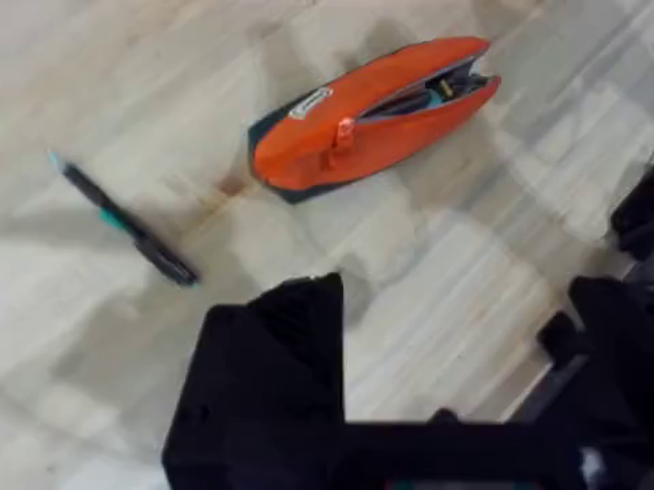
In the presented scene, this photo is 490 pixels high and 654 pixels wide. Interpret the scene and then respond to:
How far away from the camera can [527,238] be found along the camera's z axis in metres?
0.53

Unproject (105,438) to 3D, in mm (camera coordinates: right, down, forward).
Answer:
(-169, 149, 385)

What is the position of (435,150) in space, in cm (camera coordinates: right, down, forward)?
(10.9, -9.5, 49.5)

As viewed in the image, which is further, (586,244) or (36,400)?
(586,244)

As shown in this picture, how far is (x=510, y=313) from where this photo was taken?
521 mm

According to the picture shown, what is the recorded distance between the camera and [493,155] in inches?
20.44

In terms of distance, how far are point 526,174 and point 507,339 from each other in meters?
0.18

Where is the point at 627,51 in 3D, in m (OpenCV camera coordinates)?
(0.365, -0.236, 0.592)

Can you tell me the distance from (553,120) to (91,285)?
49.4cm

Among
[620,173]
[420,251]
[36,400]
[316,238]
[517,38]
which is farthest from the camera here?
[620,173]

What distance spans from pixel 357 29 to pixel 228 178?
0.19 m

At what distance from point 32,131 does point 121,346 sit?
0.17m

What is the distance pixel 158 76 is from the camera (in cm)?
40.9

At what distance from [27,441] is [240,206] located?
235mm

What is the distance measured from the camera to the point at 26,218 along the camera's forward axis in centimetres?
37.3

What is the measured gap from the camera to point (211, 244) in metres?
0.42

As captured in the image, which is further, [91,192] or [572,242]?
[572,242]

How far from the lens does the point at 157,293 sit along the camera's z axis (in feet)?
1.32

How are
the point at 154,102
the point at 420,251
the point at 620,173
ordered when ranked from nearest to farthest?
the point at 154,102 < the point at 420,251 < the point at 620,173

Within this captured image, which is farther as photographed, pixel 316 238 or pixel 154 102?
pixel 316 238

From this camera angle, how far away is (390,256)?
1.555 feet

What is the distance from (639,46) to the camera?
0.60 metres

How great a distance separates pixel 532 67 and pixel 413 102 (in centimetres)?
21.0
